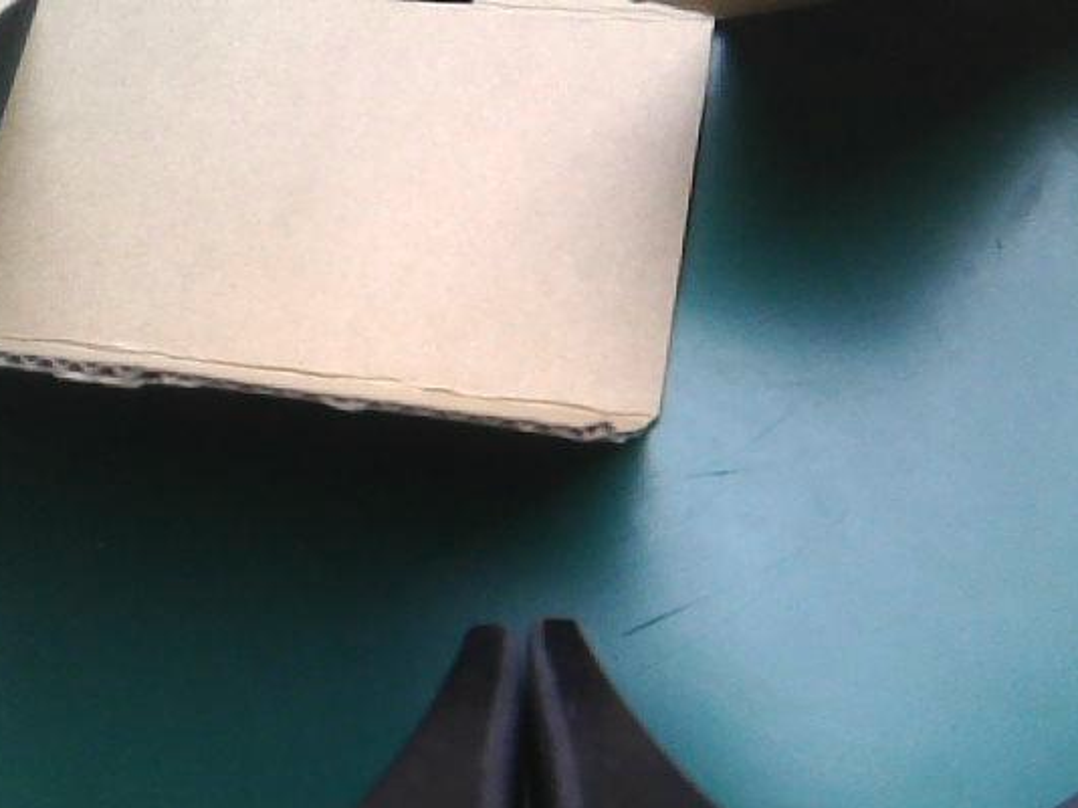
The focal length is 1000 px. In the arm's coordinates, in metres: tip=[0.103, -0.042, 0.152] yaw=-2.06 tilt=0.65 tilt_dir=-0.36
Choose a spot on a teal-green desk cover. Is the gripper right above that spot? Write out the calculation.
Teal-green desk cover: at (170, 615)
Spot straight below the gripper: (564, 704)
Offset right in the image ≈ -0.085 m
Offset up in the image ≈ 0.022 m
Image right, in the arm's axes = (cos(yaw), sin(yaw)) = (cos(-2.06), sin(-2.06)) = (-0.470, -0.883)
Image up, in the arm's axes = (-sin(yaw), cos(yaw)) = (0.883, -0.470)
Move = offset right × image right + offset up × image up = -0.085 × (-0.470, -0.883) + 0.022 × (0.883, -0.470) = (0.059, 0.065) m
New position = tip + move = (0.103, -0.042) + (0.059, 0.065) = (0.162, 0.023) m
Length of the move = √(0.059² + 0.065²) = 0.088 m
Lined up (within 0.02 m)? 0.088 ≥ 0.02, so no
